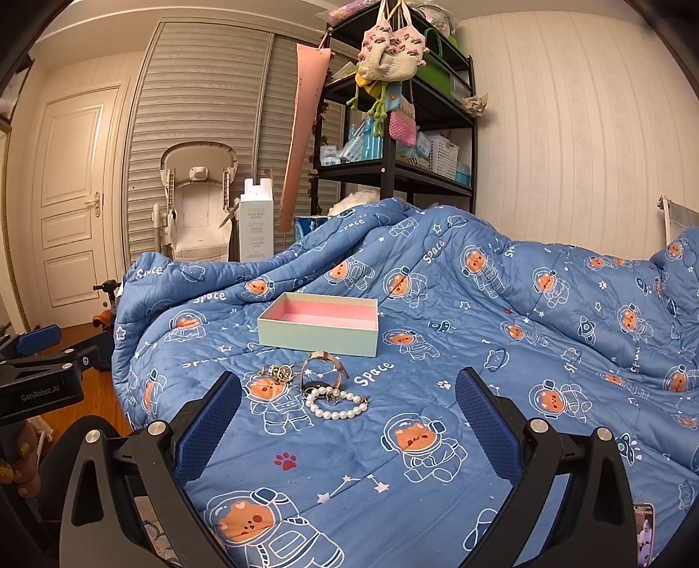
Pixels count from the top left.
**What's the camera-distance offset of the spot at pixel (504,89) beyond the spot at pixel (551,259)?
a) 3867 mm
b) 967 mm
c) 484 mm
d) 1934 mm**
c)

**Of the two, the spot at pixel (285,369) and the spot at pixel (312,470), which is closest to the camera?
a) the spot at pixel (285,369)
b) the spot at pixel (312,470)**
b)

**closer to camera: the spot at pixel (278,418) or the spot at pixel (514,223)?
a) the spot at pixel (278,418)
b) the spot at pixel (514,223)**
a)

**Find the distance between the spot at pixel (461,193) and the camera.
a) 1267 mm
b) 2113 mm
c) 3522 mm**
a)

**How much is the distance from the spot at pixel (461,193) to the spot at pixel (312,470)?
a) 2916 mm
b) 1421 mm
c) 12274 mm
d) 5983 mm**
b)

